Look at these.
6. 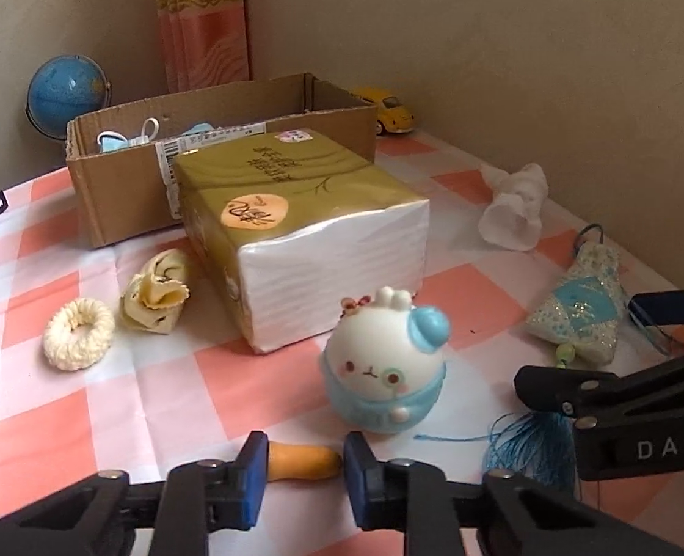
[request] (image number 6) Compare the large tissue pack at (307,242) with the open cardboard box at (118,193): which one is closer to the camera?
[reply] Of the large tissue pack at (307,242) and the open cardboard box at (118,193), the shallower in depth is the large tissue pack.
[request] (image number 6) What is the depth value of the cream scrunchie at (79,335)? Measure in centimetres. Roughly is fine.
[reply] The distance between the camera and the cream scrunchie at (79,335) comes out to 21 centimetres.
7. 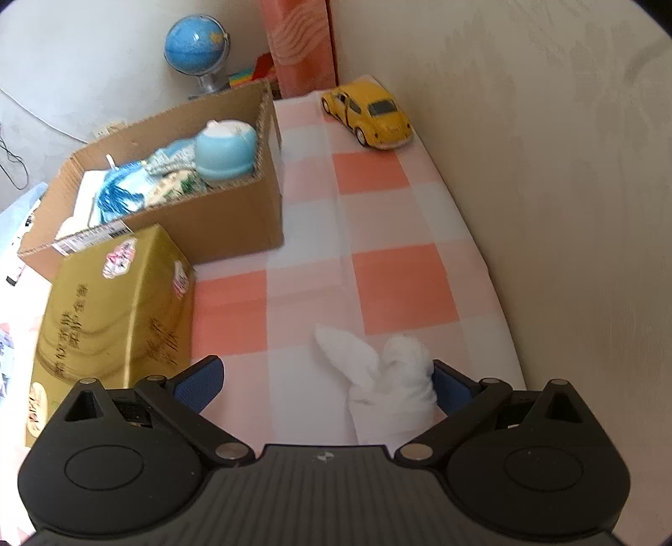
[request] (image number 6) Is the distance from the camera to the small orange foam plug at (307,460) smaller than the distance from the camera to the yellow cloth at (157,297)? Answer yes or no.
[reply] Yes
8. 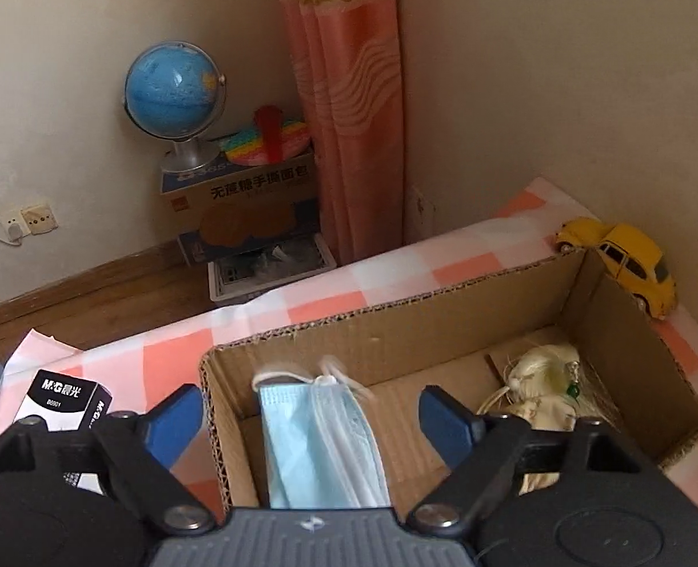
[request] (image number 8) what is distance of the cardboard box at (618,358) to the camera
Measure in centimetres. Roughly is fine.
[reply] The z-distance from the camera to the cardboard box at (618,358) is 21 centimetres.
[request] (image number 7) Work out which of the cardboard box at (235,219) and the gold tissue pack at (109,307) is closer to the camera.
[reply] Of the cardboard box at (235,219) and the gold tissue pack at (109,307), the shallower in depth is the gold tissue pack.
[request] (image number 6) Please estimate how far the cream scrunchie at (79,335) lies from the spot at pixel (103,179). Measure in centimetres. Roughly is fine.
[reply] Between the cream scrunchie at (79,335) and the spot at pixel (103,179), the distance is 11 centimetres.
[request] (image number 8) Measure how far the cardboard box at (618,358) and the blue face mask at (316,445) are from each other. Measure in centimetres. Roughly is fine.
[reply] A string stretched from the cardboard box at (618,358) to the blue face mask at (316,445) would measure 18 centimetres.
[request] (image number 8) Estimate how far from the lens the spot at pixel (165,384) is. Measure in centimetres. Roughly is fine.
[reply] The distance between the camera and the spot at pixel (165,384) comes out to 26 centimetres.
